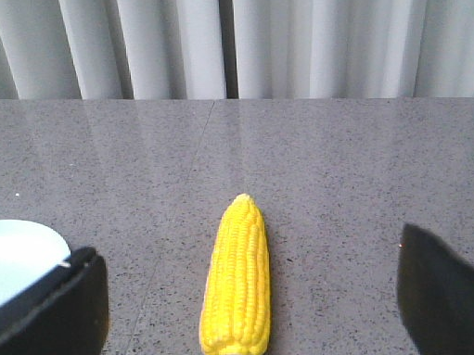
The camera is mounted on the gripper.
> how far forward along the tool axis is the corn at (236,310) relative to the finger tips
16.4 cm
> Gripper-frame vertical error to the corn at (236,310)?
Down by 14.6 cm
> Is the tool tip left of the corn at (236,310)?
No
